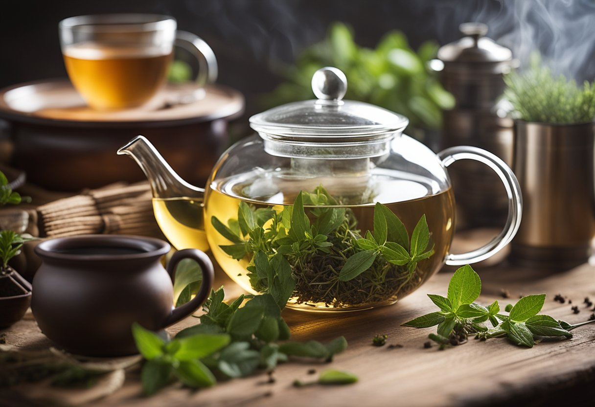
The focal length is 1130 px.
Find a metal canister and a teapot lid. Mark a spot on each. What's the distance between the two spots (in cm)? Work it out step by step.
Metal canister: at (477, 121), depth ≈ 76.8 cm
Teapot lid: at (328, 115), depth ≈ 60.3 cm
Difference in the image plane ≈ 10.6 cm
Depth difference = 76.8 - 60.3 = 16.5 cm
Straight-line distance = √(difference in the image plane² + depth difference²) = √(10.6² + 16.5²) = 19.6 cm
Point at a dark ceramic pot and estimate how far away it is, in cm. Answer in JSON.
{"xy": [107, 290], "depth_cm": 53.8}
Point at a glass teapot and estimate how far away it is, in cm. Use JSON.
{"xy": [323, 204], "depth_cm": 58.5}
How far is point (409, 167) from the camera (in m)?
0.617
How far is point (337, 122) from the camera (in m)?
0.597
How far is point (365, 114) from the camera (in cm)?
60.7
